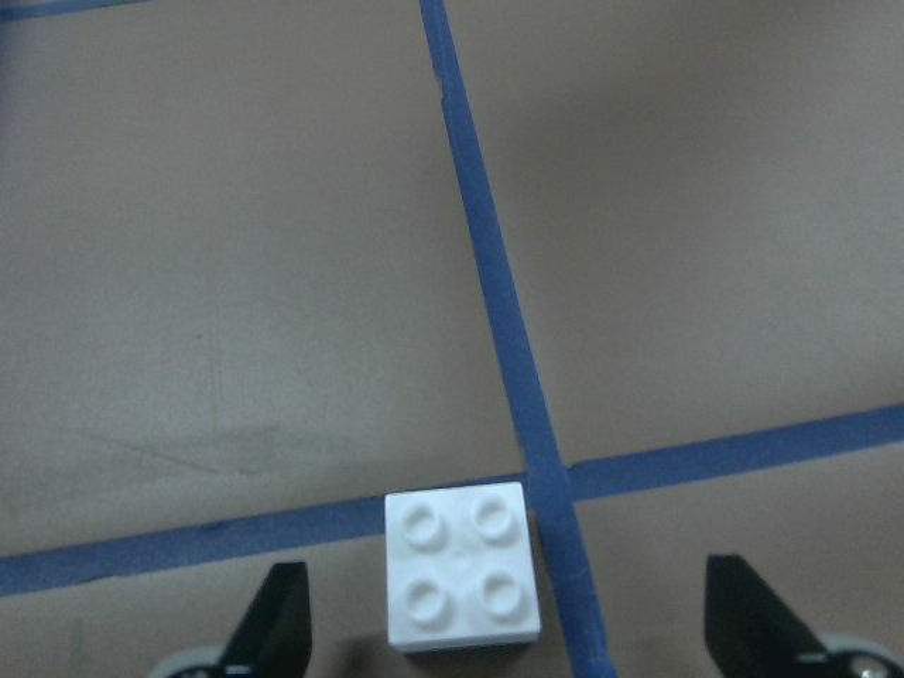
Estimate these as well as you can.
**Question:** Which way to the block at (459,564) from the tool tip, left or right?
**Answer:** left

